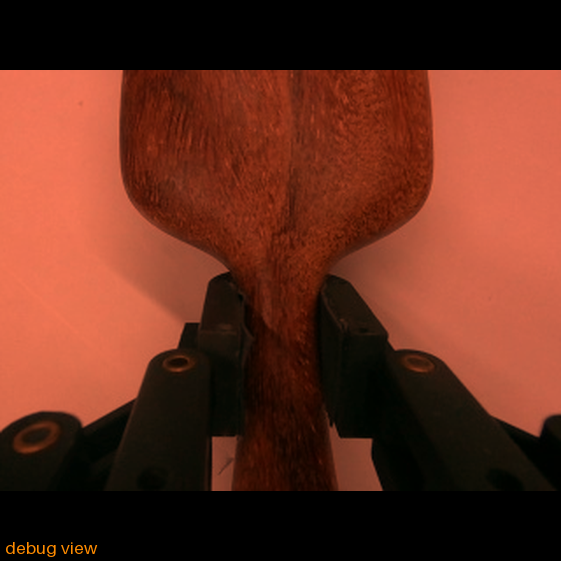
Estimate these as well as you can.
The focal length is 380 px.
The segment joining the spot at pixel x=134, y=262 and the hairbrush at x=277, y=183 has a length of 6.7 centimeters.
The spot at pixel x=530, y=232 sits 13.2 centimeters from the camera.
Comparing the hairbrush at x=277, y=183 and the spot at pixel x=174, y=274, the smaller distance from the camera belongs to the hairbrush at x=277, y=183.
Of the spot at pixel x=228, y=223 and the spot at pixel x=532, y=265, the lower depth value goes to the spot at pixel x=228, y=223.
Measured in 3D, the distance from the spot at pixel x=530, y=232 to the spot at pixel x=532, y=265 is 1.2 centimeters.
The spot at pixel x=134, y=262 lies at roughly 12.0 centimeters from the camera.
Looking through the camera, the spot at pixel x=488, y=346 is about 12.1 centimeters away.
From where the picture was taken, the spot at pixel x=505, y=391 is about 11.8 centimeters away.
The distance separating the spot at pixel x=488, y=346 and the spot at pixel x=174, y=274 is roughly 9.9 centimeters.
